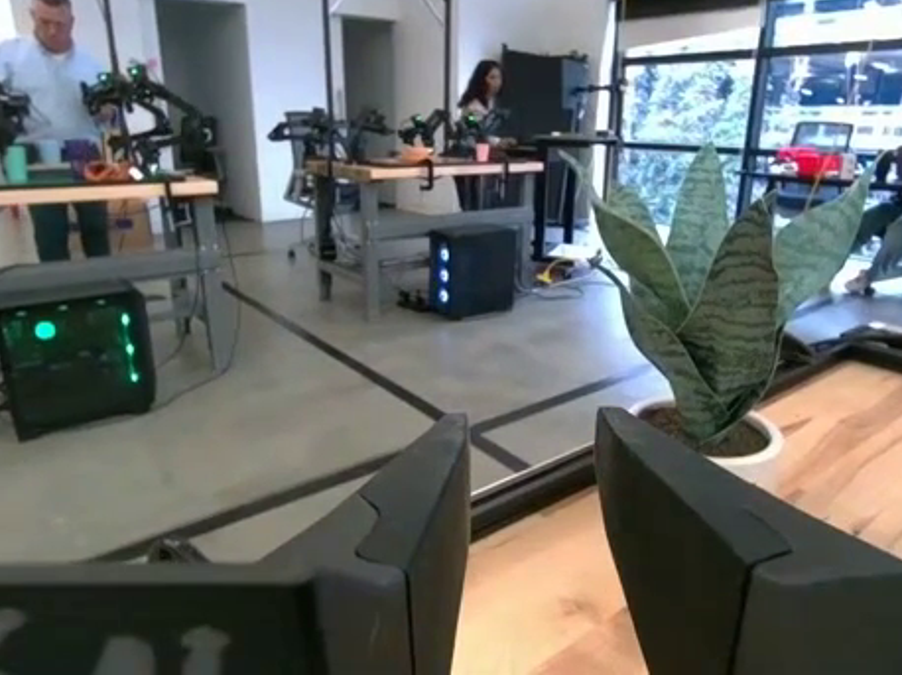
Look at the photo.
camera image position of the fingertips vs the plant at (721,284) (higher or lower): lower
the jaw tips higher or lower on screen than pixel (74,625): higher
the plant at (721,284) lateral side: right
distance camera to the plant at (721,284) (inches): 13
